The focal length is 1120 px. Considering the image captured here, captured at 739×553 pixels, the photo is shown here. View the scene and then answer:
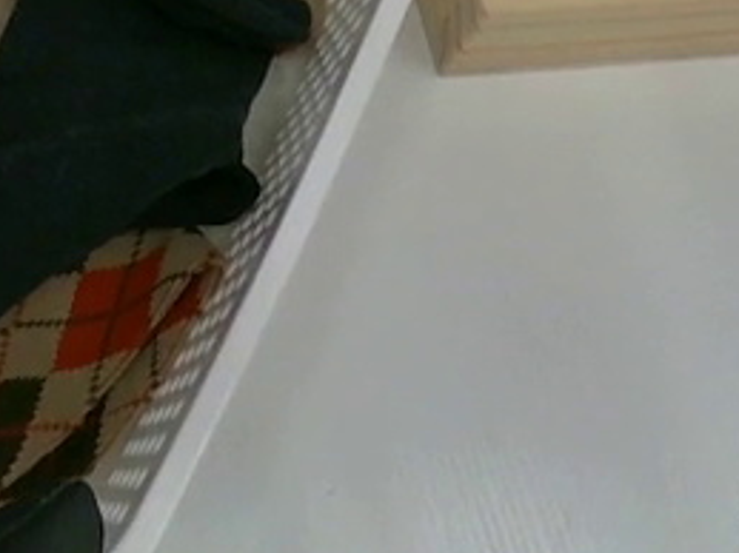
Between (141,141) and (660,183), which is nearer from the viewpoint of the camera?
(141,141)

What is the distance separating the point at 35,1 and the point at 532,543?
0.26 meters

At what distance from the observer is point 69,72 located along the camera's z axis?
36.4 cm

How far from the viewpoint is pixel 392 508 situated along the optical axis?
0.41 m

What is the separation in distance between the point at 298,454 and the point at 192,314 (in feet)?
0.22

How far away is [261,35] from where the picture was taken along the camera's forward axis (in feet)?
1.28

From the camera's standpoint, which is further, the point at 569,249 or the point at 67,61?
the point at 569,249

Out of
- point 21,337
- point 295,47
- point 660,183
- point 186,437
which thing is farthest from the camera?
point 660,183

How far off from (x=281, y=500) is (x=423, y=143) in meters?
0.16

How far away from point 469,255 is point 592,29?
10.7cm

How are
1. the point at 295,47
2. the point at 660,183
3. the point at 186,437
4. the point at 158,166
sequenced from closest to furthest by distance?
the point at 186,437, the point at 158,166, the point at 295,47, the point at 660,183

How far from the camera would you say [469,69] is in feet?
1.55

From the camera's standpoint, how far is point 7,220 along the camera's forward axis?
31.3 centimetres

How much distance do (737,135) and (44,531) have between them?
44.0 centimetres

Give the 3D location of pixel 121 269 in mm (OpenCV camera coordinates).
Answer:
(-84, -2, 383)

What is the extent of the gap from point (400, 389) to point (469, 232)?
0.07m

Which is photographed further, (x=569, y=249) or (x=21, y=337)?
(x=569, y=249)

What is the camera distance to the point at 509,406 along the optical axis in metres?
0.43

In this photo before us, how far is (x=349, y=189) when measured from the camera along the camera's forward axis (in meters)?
0.44

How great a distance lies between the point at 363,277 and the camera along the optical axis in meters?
0.43

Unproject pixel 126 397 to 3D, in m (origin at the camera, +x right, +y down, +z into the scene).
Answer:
(-0.080, 0.041, 0.371)

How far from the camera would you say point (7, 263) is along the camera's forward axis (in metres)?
0.32

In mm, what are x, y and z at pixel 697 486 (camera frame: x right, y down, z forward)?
(133, 85, 443)
